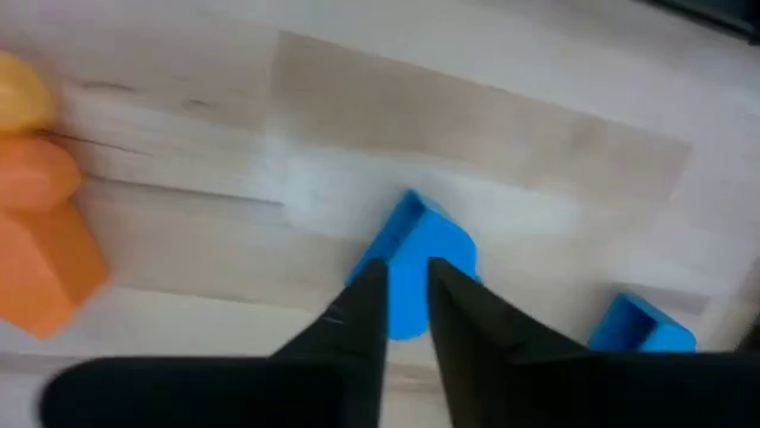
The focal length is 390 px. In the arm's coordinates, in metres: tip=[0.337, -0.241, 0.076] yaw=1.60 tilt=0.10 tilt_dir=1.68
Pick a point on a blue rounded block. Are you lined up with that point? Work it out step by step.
Blue rounded block: pixel (415, 232)
Where the gripper would land: (382, 189)
Gap right in the picture ≈ 0.011 m
Gap up in the picture ≈ -0.010 m
Picture right, in the arm's axes = (cos(yaw), sin(yaw)) = (cos(1.60), sin(1.60)) = (-0.029, 1.000)
Picture up, in the arm's axes = (-sin(yaw), cos(yaw)) = (-1.000, -0.029)
Move = gap right × picture right + gap up × picture up = 0.011 × (-0.029, 1.000) + (-0.010) × (-1.000, -0.029) = (0.010, 0.011) m
Goal = tip + move = (0.337, -0.241) + (0.010, 0.011) = (0.347, -0.230) m
Distance to move = √(0.010² + 0.011²) = 0.015 m
Lined up (within 0.02 m)? 0.015 < 0.02, so yes
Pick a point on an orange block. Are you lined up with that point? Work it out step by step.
Orange block: pixel (43, 238)
Where the gripper would land: (382, 189)
Gap right in the picture ≈ -0.133 m
Gap up in the picture ≈ -0.006 m
Picture right, in the arm's axes = (cos(yaw), sin(yaw)) = (cos(1.60), sin(1.60)) = (-0.029, 1.000)
Picture up, in the arm's axes = (-sin(yaw), cos(yaw)) = (-1.000, -0.029)
Move = gap right × picture right + gap up × picture up = -0.133 × (-0.029, 1.000) + (-0.006) × (-1.000, -0.029) = (0.010, -0.133) m
Goal = tip + move = (0.337, -0.241) + (0.010, -0.133) = (0.347, -0.374) m
Distance to move = √(0.010² + (-0.133)²) = 0.133 m
Lined up (within 0.02 m)? 0.133 ≥ 0.02, so no
